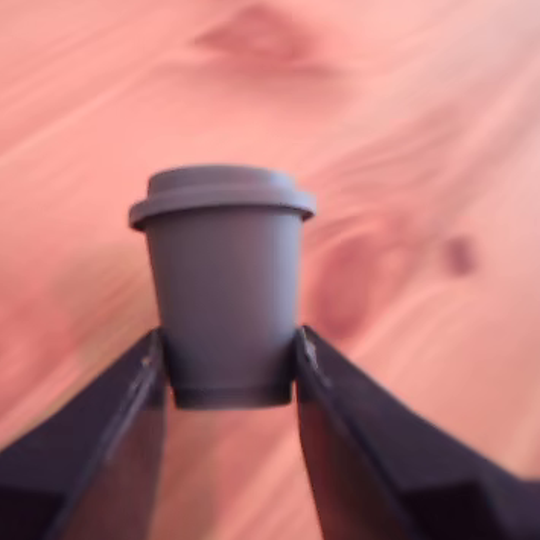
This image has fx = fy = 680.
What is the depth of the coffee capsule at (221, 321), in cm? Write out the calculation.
True size ~ 4.1 cm
Endpoints: (221, 165), (221, 408)
Size in the image = 408 - 165 = 243 px
Distance from the camera = focal length * true size / size in the image = 680 * 4.1 / 243 = 11.5 cm
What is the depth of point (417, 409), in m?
0.172
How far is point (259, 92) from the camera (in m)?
0.196
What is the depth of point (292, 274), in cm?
11.9
